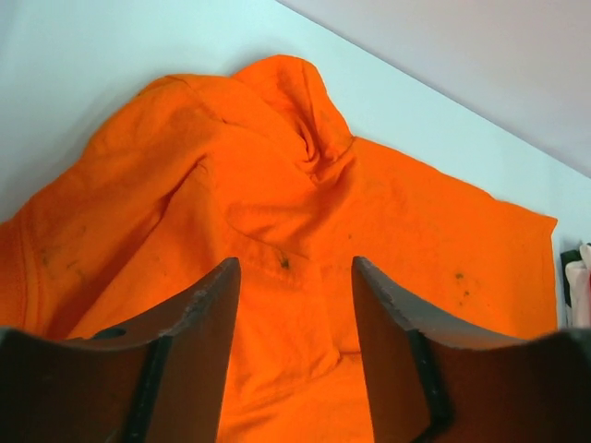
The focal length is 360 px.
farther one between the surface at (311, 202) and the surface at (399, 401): surface at (311, 202)
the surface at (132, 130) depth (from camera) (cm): 20.9
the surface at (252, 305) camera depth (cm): 24.3
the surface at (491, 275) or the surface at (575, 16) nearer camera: surface at (575, 16)
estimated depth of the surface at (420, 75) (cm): 37.6
